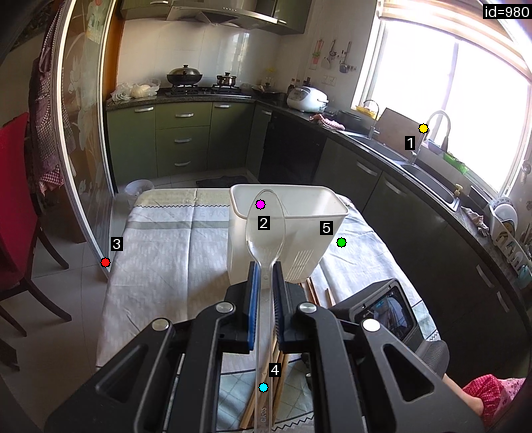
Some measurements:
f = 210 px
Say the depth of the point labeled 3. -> 84.5 centimeters
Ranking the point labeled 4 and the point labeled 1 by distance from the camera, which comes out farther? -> the point labeled 1
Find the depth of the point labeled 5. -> 44.2 centimeters
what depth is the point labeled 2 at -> 15.4 centimeters
